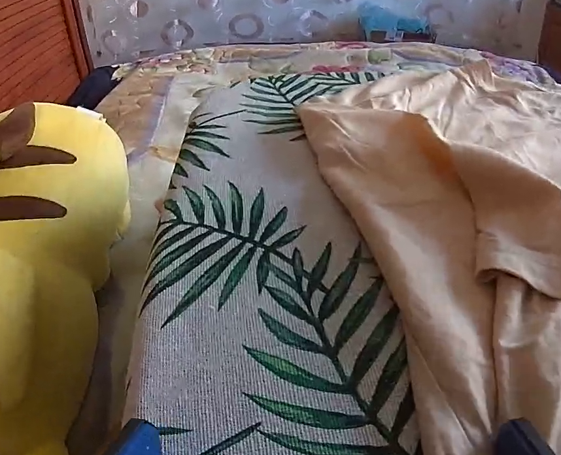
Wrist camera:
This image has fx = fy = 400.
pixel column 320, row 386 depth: 11 cm
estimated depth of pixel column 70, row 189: 35 cm
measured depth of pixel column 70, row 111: 39 cm
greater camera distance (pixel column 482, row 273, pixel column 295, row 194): Pixel column 295, row 194
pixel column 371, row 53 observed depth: 108 cm
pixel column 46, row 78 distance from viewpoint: 75 cm
